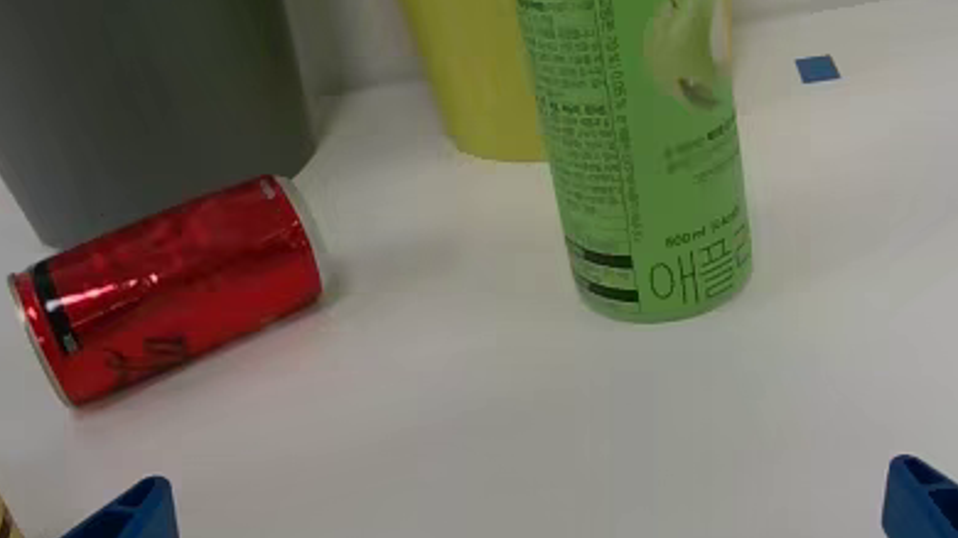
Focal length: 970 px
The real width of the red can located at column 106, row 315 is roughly 5.2 cm.
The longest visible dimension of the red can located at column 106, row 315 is 9.9 cm.
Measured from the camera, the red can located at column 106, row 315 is 33.4 cm away.
